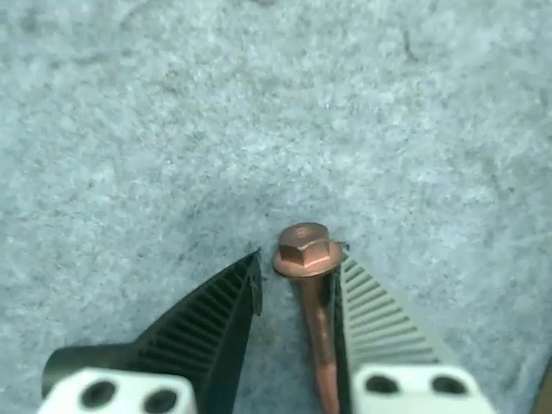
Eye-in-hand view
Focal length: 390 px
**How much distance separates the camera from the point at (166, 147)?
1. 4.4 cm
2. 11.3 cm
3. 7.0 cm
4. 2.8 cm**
2

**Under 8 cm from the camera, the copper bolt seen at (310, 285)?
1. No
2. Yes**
1

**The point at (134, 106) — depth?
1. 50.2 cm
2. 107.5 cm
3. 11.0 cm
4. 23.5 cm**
3

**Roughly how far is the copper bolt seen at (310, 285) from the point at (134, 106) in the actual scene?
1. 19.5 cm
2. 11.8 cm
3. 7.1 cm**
3

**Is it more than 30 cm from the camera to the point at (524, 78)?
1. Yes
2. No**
2

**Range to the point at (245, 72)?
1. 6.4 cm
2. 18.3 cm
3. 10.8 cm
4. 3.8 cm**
3

